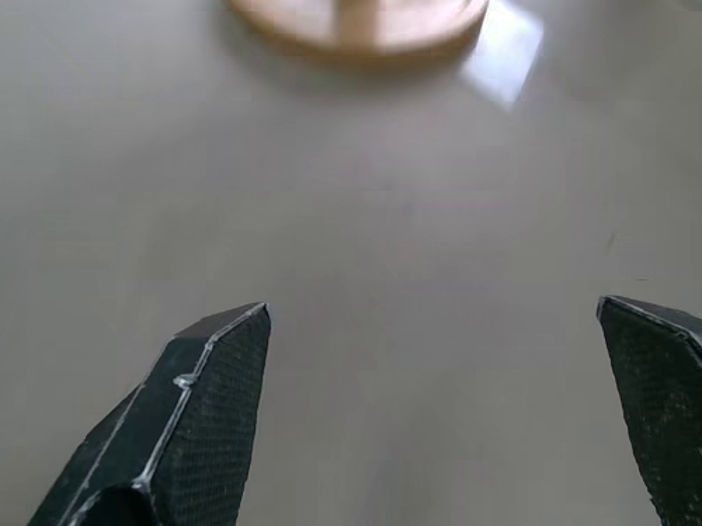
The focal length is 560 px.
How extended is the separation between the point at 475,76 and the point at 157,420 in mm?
212

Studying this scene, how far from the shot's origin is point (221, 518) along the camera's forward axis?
0.074 metres

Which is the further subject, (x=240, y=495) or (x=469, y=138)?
(x=469, y=138)

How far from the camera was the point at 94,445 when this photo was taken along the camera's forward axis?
0.208 feet

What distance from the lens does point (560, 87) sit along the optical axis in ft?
0.778

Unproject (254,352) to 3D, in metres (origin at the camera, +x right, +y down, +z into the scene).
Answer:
(-0.016, 0.015, 0.094)

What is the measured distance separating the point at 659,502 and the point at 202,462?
64mm

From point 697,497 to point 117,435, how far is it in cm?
7.2

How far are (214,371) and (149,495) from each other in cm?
2.0

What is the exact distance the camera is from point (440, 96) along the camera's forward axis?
0.750ft

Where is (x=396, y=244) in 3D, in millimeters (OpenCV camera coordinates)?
(15, -6, 185)

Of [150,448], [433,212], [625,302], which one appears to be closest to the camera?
[150,448]

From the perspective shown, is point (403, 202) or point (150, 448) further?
point (403, 202)

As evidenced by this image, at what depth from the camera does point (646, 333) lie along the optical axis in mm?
82

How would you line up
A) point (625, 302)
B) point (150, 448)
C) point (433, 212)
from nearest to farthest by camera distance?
point (150, 448) < point (625, 302) < point (433, 212)

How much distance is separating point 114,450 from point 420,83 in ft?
0.663

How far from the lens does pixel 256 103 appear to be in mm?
220

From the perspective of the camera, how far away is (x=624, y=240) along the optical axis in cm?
19.3

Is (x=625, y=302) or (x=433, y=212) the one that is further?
(x=433, y=212)

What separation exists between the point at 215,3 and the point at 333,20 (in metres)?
0.055

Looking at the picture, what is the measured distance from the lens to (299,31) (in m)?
0.229

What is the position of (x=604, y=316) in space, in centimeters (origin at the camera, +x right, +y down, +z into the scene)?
(4.6, 1.0, 9.7)

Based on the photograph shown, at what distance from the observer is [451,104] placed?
0.743 ft
